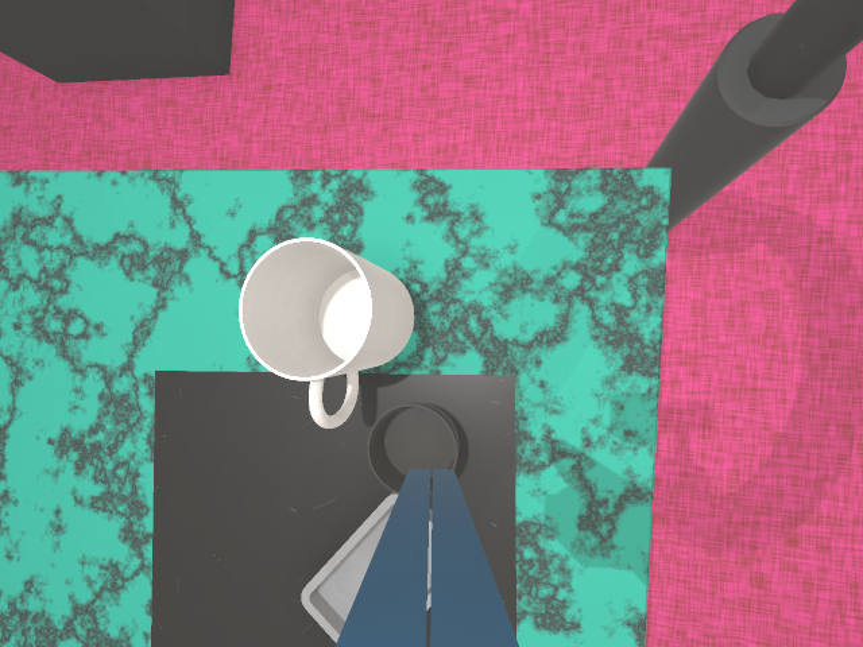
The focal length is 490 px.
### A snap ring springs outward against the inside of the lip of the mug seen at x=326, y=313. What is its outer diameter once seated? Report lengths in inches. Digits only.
3.7

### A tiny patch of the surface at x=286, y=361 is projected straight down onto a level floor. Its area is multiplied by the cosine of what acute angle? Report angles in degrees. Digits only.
90

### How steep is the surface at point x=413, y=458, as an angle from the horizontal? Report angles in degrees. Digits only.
0

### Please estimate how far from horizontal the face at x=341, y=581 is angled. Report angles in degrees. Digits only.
0

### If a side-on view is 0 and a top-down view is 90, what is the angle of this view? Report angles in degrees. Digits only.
78

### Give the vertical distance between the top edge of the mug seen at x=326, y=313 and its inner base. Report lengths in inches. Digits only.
4.9

